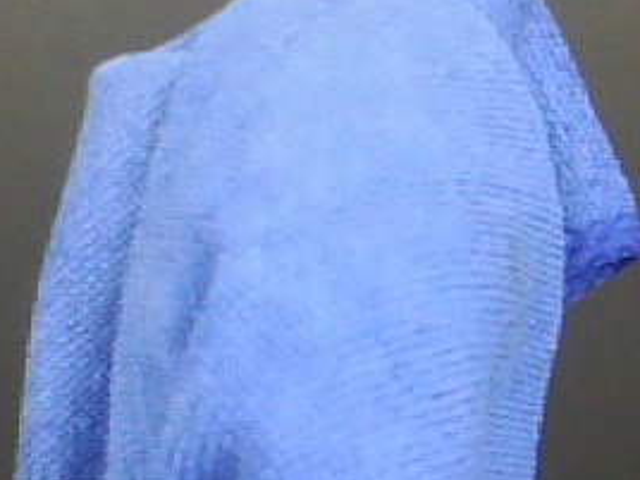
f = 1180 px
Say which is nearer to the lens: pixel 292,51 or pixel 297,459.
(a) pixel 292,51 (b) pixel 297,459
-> b
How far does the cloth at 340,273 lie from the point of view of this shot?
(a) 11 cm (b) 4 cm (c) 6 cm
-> a
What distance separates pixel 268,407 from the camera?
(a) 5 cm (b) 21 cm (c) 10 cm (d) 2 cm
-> c
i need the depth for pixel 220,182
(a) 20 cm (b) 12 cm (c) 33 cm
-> b
